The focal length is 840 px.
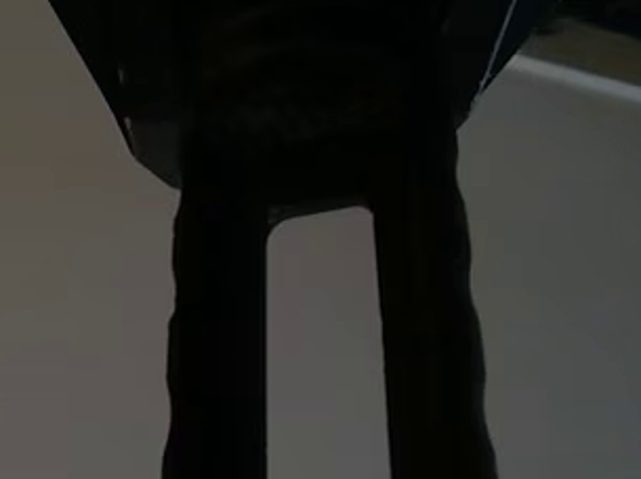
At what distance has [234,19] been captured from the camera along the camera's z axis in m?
0.070

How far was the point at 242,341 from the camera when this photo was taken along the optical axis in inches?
2.55

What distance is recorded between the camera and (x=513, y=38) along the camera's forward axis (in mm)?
78

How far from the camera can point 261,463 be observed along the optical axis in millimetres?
63

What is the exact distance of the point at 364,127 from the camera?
7.0 cm

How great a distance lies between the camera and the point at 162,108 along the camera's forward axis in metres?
0.076

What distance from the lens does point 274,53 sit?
0.229 feet

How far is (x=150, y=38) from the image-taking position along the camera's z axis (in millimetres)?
71

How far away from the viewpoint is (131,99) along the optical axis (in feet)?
0.250
